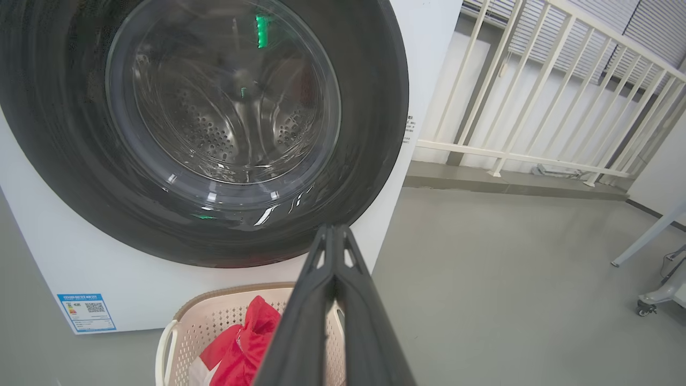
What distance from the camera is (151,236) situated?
40.2 centimetres

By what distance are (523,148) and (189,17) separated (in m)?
2.233

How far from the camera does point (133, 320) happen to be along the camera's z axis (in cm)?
50.2

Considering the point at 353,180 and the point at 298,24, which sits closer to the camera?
the point at 298,24

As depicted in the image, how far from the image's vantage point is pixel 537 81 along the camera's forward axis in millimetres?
1618

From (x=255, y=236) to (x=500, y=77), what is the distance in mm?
1824

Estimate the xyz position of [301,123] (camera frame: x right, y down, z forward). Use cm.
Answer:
(-6.7, -12.9, 40.6)

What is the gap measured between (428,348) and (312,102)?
64.5cm

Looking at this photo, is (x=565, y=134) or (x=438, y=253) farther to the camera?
(x=565, y=134)

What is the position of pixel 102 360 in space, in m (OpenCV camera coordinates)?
(-0.404, 0.258, 0.408)

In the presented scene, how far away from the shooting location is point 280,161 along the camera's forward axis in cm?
43.0

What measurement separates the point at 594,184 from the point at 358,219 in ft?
9.240

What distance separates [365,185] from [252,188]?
18.8cm

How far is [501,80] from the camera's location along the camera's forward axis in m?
1.608

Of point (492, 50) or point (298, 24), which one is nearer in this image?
point (298, 24)

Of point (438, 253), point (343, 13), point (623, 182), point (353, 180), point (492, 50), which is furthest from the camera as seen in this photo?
point (623, 182)

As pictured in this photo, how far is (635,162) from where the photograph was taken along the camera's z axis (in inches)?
86.68

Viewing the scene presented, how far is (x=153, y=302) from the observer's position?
0.504 m

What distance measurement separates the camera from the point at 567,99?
1.781 metres

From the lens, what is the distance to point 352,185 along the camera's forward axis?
442 millimetres

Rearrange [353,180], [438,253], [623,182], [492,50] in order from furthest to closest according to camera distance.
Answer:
[623,182] > [492,50] > [438,253] > [353,180]

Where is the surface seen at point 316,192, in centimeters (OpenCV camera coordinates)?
(-4.7, -2.3, 44.6)

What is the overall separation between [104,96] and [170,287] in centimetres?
34.2
